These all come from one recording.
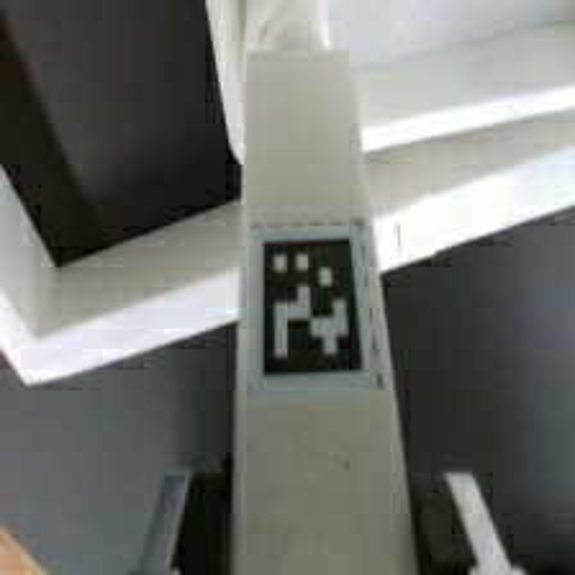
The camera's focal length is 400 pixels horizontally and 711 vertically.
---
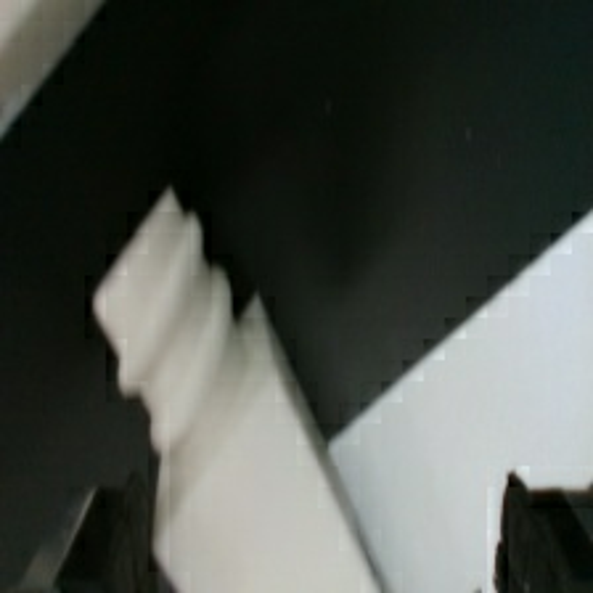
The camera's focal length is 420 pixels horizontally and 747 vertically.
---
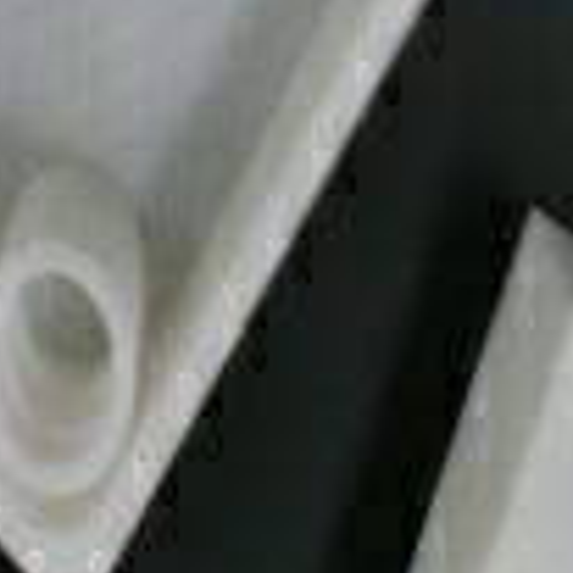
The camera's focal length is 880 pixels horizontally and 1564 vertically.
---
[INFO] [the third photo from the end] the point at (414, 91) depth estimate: 17.1 centimetres
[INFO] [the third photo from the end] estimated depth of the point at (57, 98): 18.8 centimetres
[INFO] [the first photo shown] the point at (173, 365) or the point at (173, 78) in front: the point at (173, 78)
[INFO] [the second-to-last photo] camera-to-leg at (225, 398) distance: 8.8 centimetres
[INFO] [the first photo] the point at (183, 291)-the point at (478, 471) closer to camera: the point at (183, 291)
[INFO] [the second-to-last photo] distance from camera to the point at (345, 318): 11.7 centimetres
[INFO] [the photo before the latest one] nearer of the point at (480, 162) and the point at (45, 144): the point at (45, 144)
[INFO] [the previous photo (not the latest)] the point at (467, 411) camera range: 12.9 centimetres
